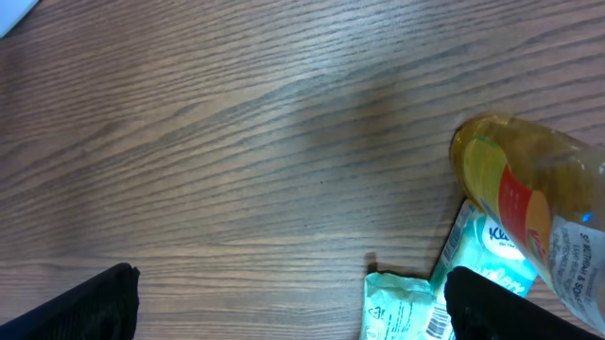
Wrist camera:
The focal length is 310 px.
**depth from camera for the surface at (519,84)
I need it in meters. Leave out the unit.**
0.186

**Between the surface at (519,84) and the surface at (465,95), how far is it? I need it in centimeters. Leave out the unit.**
3.1

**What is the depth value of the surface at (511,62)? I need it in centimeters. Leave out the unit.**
18.4

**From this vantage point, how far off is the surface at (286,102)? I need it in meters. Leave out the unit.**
0.218

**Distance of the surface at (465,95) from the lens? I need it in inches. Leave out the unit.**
7.6

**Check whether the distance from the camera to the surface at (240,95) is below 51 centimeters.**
Yes

